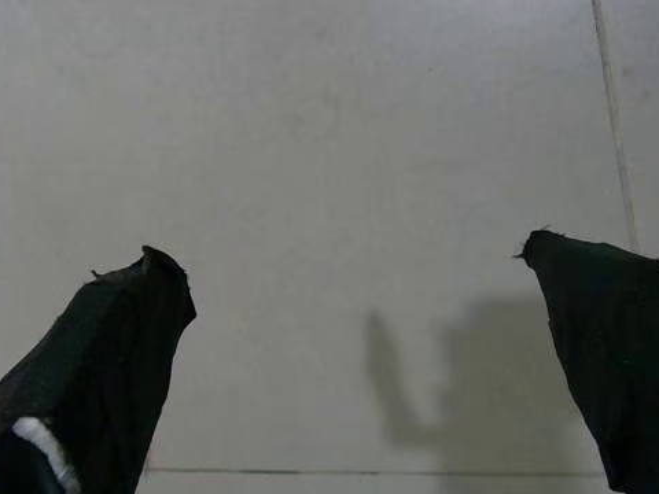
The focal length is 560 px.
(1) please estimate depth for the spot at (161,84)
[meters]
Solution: It's about 0.321 m away.
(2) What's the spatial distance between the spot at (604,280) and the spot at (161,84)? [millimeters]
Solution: Approximately 295 mm.
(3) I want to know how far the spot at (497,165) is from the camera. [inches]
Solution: It's roughly 11.2 in from the lens.
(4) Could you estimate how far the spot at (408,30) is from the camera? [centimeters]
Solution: 28.1 cm.
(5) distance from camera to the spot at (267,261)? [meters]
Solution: Roughly 0.333 m.
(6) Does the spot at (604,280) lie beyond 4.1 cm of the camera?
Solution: yes
